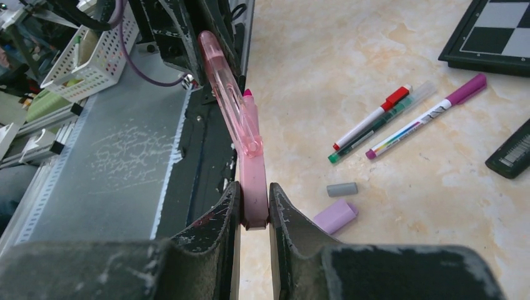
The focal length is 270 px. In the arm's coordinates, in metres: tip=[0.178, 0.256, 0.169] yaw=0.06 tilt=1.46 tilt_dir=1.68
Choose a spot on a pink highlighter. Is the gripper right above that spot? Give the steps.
Pink highlighter: at (238, 106)
Where the gripper would land: (257, 189)
Gap right in the picture ≈ 0.006 m (as if seen from straight overhead; perspective puts the point's pixel left of the landing spot)
Gap up in the picture ≈ 0.029 m
Picture right, in the arm's axes = (cos(yaw), sin(yaw)) = (cos(0.06), sin(0.06)) = (0.998, 0.060)
Picture up, in the arm's axes = (-sin(yaw), cos(yaw)) = (-0.060, 0.998)
Move = gap right · picture right + gap up · picture up = 0.006 · (0.998, 0.060) + 0.029 · (-0.060, 0.998) = (0.004, 0.029) m
New position = tip + move = (0.178, 0.256) + (0.004, 0.029) = (0.182, 0.285) m
Length of the move = √(0.004² + 0.029²) = 0.029 m
Lined up (within 0.02 m)? 0.029 ≥ 0.02, so no
